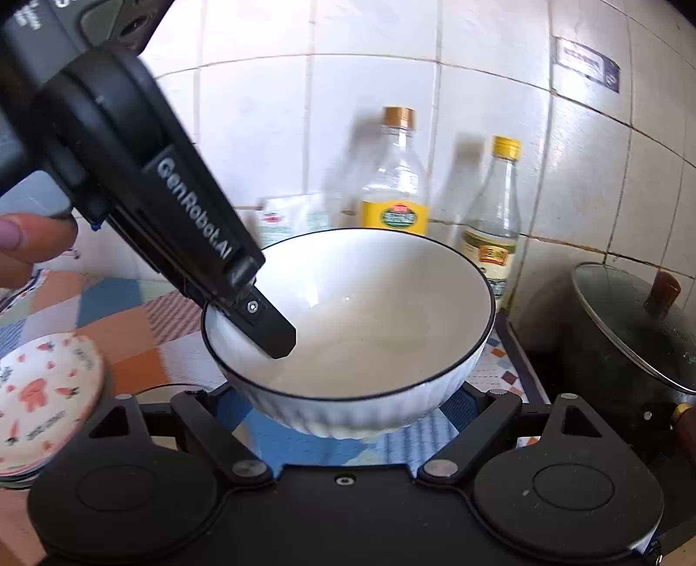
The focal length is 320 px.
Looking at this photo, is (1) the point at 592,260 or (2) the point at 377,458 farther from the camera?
(1) the point at 592,260

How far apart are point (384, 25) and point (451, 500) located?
0.430 metres

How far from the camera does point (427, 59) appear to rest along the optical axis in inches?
11.62

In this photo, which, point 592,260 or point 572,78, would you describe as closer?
point 572,78

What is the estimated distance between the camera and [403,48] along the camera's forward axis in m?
0.291

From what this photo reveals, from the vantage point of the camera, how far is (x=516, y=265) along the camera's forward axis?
1.342ft

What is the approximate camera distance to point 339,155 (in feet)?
1.206

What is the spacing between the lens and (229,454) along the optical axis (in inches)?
2.38

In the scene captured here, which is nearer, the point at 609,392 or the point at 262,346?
the point at 262,346

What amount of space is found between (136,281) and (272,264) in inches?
17.98

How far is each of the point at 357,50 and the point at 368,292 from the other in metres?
0.319

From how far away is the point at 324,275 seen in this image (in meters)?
0.167

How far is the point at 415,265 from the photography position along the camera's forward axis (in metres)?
0.157

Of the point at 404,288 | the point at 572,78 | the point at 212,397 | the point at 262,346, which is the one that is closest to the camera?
the point at 212,397

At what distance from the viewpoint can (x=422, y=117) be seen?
0.333 meters

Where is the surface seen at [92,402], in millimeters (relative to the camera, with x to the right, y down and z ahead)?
(-210, 85, 201)

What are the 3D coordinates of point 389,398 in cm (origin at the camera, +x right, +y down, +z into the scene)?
(1.1, 2.4, 7.8)

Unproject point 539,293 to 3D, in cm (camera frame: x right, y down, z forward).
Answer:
(29.3, -1.2, 42.2)

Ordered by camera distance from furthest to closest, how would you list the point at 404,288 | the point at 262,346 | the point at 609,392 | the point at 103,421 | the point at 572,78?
the point at 572,78, the point at 609,392, the point at 404,288, the point at 262,346, the point at 103,421

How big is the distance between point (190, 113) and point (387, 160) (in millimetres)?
274

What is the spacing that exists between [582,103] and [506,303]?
31.7cm

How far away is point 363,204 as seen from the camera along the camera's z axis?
32.7 cm

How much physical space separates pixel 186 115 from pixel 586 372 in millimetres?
585
